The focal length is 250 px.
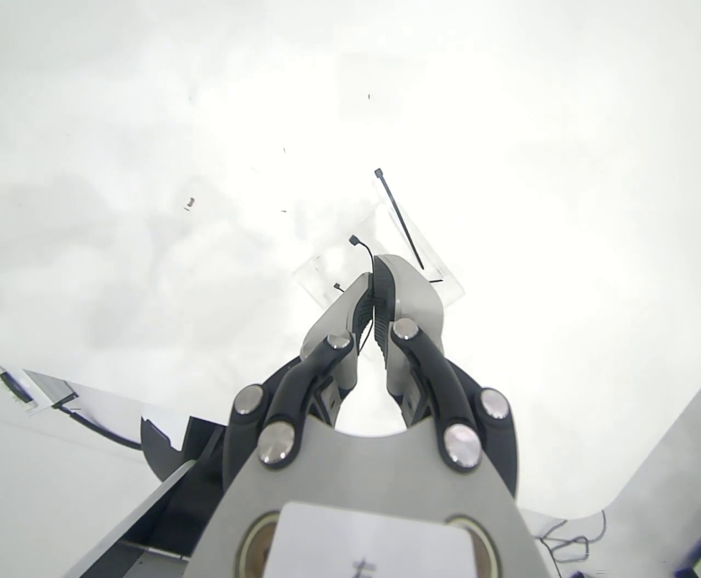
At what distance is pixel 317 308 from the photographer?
228 millimetres

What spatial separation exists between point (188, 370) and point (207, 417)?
56 millimetres

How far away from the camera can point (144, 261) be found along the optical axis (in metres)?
0.217

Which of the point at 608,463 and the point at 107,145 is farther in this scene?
the point at 608,463

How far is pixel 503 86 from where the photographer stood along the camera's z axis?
18.6 centimetres

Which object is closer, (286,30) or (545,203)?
(286,30)

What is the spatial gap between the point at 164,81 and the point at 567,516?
588 millimetres

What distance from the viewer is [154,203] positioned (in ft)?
0.674

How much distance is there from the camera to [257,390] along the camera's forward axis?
0.241ft

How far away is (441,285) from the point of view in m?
0.223

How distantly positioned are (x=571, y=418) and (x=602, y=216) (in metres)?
0.207

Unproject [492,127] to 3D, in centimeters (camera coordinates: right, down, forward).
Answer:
(9.5, -11.3, 19.3)

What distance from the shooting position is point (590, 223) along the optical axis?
210 millimetres

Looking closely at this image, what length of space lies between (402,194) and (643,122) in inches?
7.68

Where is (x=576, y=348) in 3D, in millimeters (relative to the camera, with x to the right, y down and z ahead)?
(199, 76, 237)

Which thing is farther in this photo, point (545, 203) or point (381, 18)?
point (545, 203)

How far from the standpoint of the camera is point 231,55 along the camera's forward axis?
0.594ft
